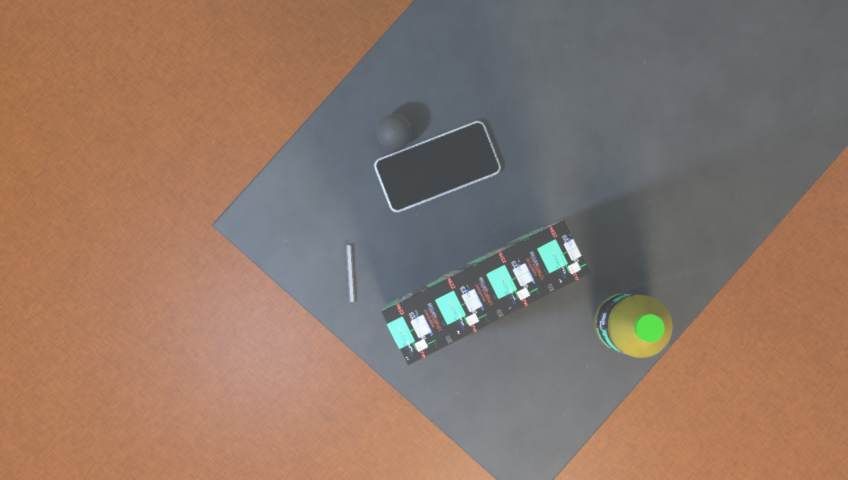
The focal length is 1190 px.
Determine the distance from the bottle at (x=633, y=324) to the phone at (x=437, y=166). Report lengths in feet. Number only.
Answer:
1.0
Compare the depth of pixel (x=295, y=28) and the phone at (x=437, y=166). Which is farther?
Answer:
pixel (x=295, y=28)
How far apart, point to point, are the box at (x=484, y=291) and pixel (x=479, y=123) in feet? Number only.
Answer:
1.1
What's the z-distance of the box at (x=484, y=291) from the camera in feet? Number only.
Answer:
3.8
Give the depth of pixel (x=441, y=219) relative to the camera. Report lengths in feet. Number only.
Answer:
4.7
